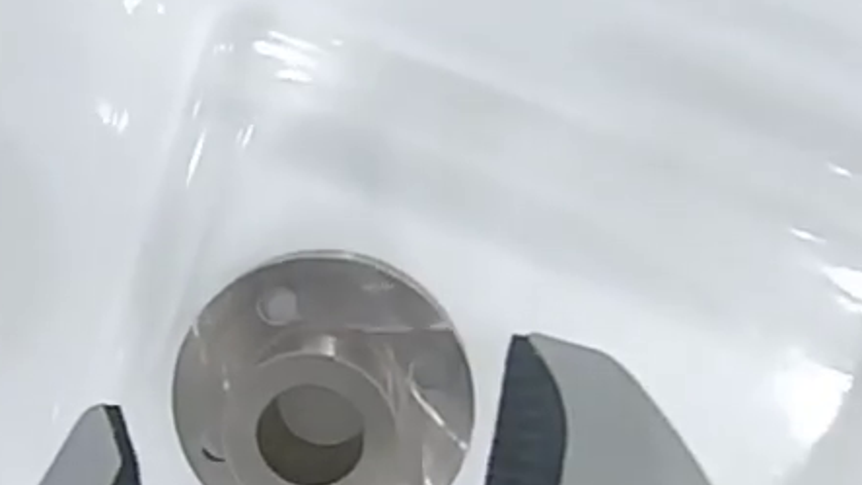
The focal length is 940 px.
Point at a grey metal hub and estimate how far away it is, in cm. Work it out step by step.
Position in the image: (327, 406)
Edge pixels: (172, 399), (473, 399)
Apparent size = 473 - 172 = 301 px
Real size: about 5.5 cm
Distance from the camera = focal length * real size / apparent size = 940 * 5.5 / 301 = 17.2 cm
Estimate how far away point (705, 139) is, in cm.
15.9
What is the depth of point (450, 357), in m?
0.17
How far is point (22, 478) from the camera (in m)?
0.20
